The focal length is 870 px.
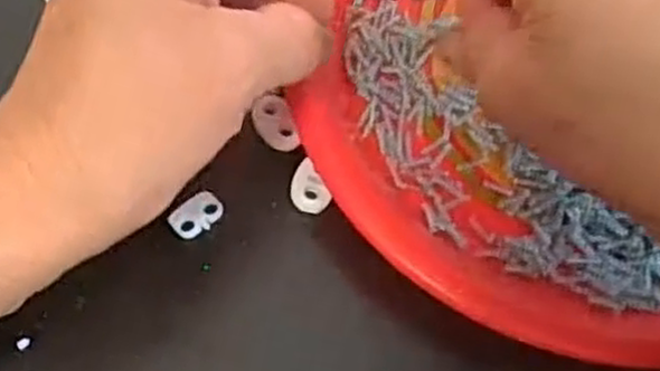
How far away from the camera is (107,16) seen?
0.698ft

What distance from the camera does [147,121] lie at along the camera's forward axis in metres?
0.21

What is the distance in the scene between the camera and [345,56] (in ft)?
1.07

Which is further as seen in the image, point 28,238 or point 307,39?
point 307,39

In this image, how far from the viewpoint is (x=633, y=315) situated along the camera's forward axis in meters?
0.29

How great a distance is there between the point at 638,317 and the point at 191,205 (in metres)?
0.15

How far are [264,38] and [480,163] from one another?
0.11 m

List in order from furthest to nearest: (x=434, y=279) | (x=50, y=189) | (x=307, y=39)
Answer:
(x=434, y=279) → (x=307, y=39) → (x=50, y=189)

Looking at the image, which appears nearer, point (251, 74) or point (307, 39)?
point (251, 74)

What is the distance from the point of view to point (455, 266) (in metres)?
0.29

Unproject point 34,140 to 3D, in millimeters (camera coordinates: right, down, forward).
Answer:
(-74, -11, 212)

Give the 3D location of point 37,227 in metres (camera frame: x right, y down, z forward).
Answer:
(-0.072, 0.010, 0.209)

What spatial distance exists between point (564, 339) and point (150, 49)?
15.8 cm

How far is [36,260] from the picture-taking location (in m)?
0.22

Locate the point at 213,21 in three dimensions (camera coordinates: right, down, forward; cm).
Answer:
(-3.0, -4.2, 22.4)

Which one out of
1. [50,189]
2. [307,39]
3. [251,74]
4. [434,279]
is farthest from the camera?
[434,279]

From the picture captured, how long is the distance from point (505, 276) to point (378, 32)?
0.10 metres

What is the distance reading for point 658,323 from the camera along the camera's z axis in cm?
28.7

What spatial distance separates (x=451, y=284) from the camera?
28.4 centimetres

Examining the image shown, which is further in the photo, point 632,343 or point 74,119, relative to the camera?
point 632,343

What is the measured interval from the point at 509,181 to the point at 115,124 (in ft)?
0.52

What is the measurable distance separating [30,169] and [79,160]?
0.01m

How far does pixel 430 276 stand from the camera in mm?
284
